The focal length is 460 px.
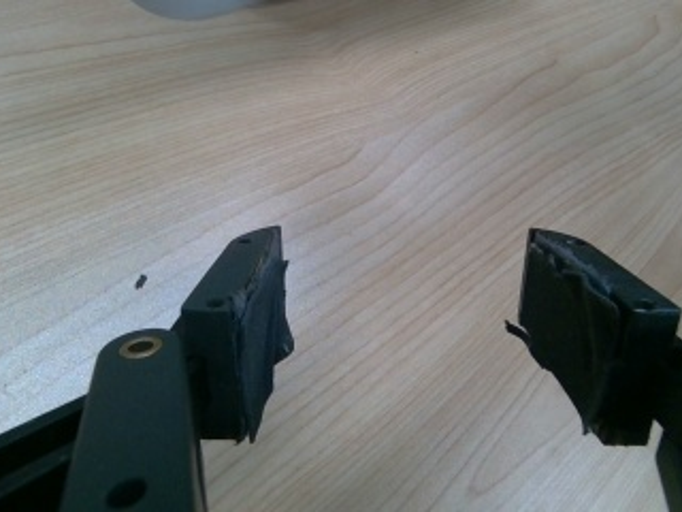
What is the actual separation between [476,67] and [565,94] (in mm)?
59

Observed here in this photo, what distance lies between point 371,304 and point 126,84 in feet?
0.41

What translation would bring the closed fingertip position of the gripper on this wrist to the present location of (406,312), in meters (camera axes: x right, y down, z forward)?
(0.011, 0.019, 0.064)

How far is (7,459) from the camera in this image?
6.0 cm

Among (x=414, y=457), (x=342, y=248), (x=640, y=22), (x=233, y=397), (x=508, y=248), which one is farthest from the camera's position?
(x=640, y=22)

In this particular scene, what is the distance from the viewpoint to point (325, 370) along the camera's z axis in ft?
0.52

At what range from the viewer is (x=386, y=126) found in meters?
0.21

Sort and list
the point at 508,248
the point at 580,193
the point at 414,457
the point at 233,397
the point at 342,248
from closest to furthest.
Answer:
the point at 233,397
the point at 414,457
the point at 342,248
the point at 508,248
the point at 580,193

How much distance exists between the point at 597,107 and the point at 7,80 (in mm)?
287

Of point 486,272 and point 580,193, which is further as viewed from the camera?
point 580,193

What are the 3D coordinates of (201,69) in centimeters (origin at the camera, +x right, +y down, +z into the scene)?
(-5.7, -7.6, 19.0)

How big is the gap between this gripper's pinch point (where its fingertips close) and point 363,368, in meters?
0.06

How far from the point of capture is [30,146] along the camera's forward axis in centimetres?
15.7

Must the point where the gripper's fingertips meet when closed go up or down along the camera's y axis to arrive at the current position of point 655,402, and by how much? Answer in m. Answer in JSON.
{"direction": "down", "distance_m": 0.021}

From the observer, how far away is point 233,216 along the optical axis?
0.556 feet

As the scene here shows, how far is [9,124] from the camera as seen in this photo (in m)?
0.16

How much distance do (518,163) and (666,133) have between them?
128 millimetres

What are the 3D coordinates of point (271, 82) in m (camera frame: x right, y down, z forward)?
(-0.029, -0.074, 0.199)

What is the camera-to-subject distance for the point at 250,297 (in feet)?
0.26

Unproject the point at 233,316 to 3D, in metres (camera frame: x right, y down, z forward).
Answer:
(-0.017, 0.009, 0.073)

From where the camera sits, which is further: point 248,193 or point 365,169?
point 365,169

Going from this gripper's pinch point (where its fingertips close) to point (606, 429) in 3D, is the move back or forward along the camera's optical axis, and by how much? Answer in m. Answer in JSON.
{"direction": "back", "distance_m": 0.036}

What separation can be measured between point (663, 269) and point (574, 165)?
0.07 meters

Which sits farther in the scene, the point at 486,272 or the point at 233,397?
the point at 486,272

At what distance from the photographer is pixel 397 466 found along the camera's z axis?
0.15 metres

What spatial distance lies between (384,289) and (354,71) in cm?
10.7

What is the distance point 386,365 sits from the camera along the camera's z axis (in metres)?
0.17
